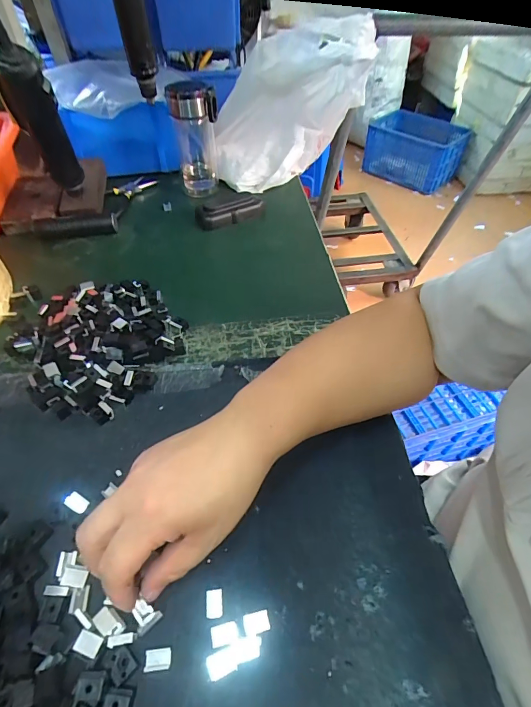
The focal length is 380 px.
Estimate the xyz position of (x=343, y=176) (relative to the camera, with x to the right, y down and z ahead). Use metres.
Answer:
(0.428, -0.968, 2.065)

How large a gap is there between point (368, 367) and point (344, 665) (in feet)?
0.68

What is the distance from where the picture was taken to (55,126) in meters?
0.45

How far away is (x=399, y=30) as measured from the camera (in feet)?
2.54

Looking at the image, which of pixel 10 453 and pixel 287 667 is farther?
pixel 10 453

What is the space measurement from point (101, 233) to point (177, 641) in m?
0.52

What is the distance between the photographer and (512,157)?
2.11 meters

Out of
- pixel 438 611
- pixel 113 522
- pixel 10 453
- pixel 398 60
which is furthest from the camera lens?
pixel 398 60

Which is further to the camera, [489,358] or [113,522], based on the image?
[489,358]

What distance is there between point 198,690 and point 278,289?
1.604ft

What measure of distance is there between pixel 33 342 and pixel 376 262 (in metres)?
1.30

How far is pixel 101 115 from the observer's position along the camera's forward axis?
0.59 metres

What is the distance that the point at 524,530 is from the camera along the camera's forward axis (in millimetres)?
251

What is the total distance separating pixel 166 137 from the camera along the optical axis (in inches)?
24.92

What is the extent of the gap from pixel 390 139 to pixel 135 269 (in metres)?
2.13

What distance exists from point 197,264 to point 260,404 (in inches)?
13.50

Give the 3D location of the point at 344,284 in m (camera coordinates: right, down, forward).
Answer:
(0.297, -0.260, 1.416)

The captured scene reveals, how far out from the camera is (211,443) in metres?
0.26

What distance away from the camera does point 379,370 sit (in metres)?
0.32

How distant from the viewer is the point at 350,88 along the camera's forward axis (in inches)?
22.74

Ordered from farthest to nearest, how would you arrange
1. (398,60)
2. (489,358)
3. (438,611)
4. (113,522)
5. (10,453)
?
(398,60) → (10,453) → (489,358) → (438,611) → (113,522)

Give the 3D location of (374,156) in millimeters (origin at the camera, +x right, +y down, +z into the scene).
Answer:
(633, -1151, 2197)

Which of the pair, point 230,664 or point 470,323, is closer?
point 230,664
